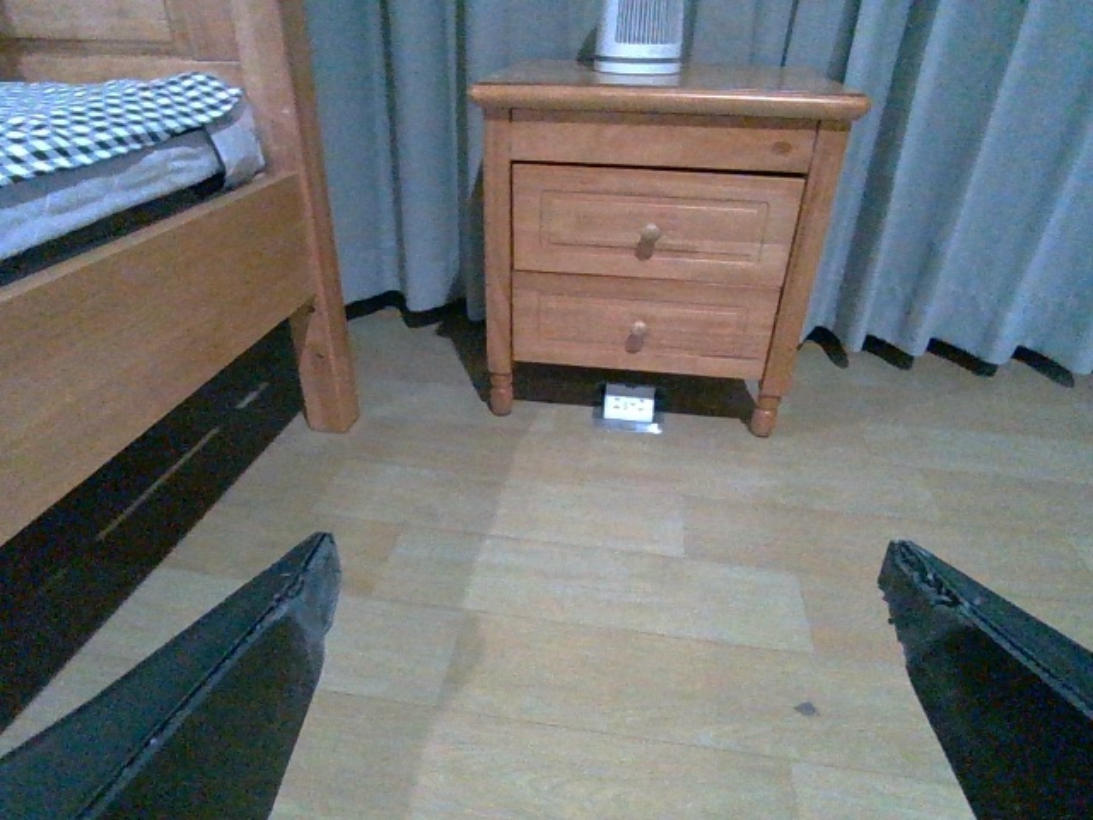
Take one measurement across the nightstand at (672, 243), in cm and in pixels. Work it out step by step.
True span ~ 43.5 cm
Endpoints: (486, 228), (818, 256)
Apparent span = sqrt((818 - 486)**2 + (256 - 228)**2) = 333 px
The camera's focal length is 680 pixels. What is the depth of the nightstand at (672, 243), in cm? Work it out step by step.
Distance from the camera = focal length * true span / apparent span = 680 * 43.5 / 333 = 88.8 cm
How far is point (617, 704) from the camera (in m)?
0.65
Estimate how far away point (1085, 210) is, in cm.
102.7
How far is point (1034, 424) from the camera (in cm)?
109.4
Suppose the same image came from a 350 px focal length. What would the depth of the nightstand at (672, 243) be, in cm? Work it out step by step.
Distance from the camera = focal length * true span / apparent span = 350 * 43.5 / 333 = 45.7 cm
